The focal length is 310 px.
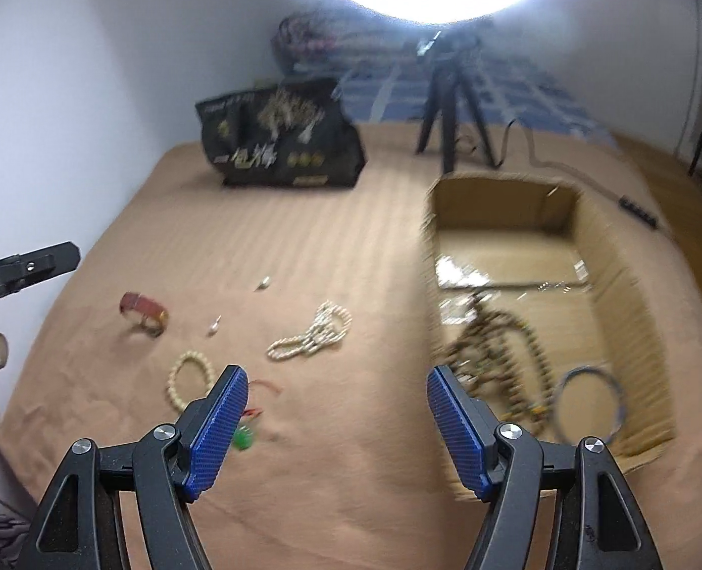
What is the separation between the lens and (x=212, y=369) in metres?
0.253

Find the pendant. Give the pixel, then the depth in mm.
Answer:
(244, 438), 212 mm

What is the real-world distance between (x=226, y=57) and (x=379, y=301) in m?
0.897

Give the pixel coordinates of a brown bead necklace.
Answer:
(493, 344)

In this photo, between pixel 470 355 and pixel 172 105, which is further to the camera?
pixel 172 105

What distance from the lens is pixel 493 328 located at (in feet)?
0.760

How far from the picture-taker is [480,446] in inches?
2.63

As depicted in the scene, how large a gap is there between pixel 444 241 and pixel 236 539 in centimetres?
32.3

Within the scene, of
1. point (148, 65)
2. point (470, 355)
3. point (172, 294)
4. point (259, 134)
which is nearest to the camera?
point (470, 355)

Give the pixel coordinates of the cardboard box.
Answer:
[640, 304]

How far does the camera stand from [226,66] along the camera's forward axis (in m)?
0.703

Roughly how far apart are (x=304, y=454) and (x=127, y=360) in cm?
23.1

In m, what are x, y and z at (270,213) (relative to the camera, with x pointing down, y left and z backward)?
(-0.093, 0.103, -0.386)

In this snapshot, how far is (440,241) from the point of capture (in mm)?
300

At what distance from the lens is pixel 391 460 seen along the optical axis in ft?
0.625

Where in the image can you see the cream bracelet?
[189, 374]

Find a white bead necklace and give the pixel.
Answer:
(312, 339)

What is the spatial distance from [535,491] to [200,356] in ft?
0.924

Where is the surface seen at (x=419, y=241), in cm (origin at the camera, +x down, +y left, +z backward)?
(-4.5, -7.1, -31.5)

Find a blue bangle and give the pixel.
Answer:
(592,402)

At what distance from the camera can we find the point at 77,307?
0.343 metres

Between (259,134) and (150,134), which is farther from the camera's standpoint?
(150,134)

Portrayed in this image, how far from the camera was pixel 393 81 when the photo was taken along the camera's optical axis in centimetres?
73.4
